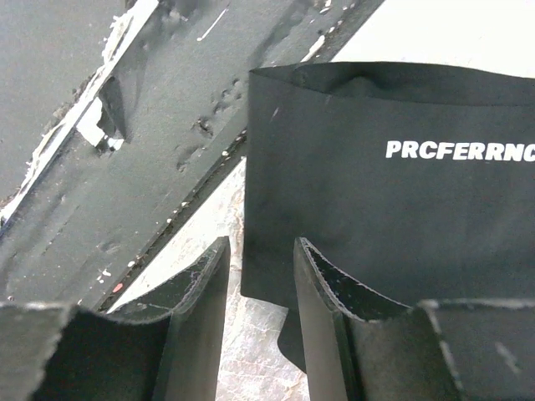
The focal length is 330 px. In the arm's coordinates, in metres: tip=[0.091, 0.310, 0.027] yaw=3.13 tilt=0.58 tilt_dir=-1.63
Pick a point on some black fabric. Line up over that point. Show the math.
Black fabric: pixel (419, 227)
Going straight down, the gripper lands at: (260, 234)
Offset right in the picture ≈ 0.079 m
Offset up in the picture ≈ 0.003 m
Picture right, in the arm's axes = (cos(yaw), sin(yaw)) = (cos(3.13), sin(3.13)) = (-1.000, 0.012)
Picture up, in the arm's axes = (-sin(yaw), cos(yaw)) = (-0.012, -1.000)
Move = offset right × picture right + offset up × picture up = 0.079 × (-1.000, 0.012) + 0.003 × (-0.012, -1.000) = (-0.079, -0.002) m
Target = tip + move = (0.091, 0.310) + (-0.079, -0.002) = (0.012, 0.308) m
Distance to move = √((-0.079)² + (-0.002)²) = 0.079 m
Lined up before the move (within 0.02 m)? 0.079 ≥ 0.02, so no
